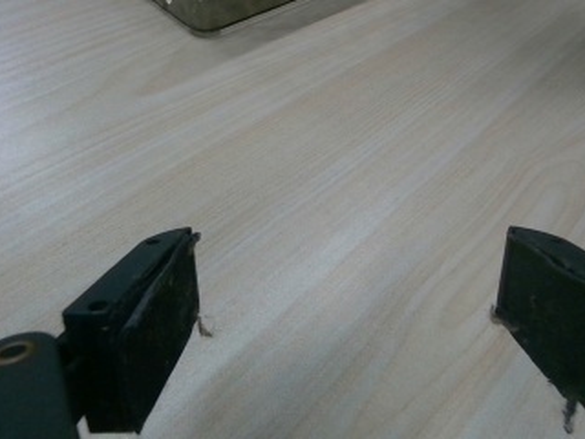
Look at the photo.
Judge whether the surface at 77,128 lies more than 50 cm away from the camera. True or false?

false

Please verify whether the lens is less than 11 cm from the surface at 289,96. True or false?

false

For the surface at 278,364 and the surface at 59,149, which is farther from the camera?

the surface at 59,149

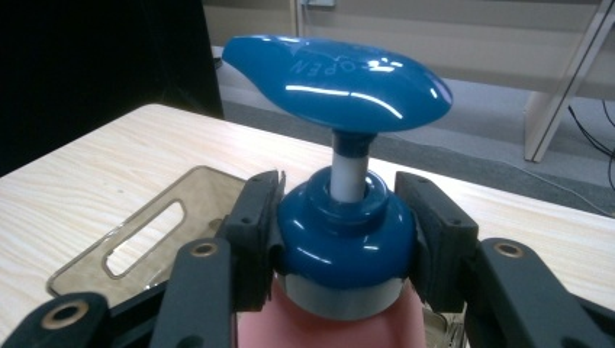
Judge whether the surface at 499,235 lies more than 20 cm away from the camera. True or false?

true

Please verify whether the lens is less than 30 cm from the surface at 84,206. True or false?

false

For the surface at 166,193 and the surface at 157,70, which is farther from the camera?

the surface at 157,70

